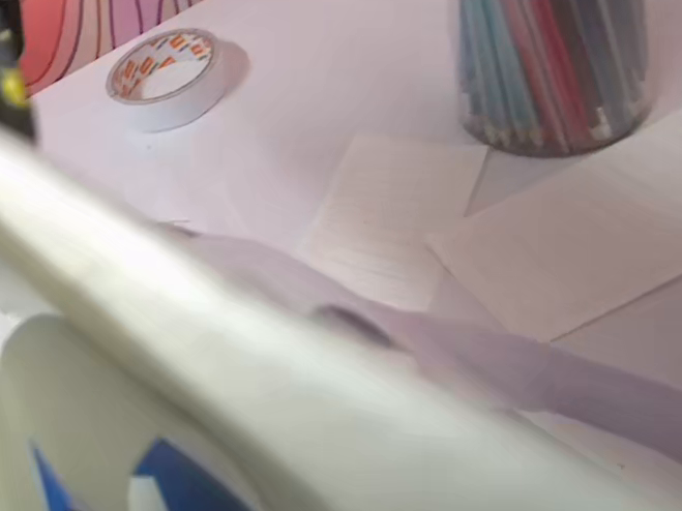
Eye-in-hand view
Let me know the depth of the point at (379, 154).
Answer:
Roughly 0.448 m from the viewpoint.
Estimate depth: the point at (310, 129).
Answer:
0.472 m from the camera.
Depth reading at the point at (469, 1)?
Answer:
Somewhere near 0.386 m.
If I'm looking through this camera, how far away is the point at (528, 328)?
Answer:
0.363 m from the camera.
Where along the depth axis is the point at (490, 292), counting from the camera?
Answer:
About 0.375 m from the camera.
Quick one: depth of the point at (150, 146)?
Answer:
0.490 m or so.
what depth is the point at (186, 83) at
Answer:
0.508 m, roughly.
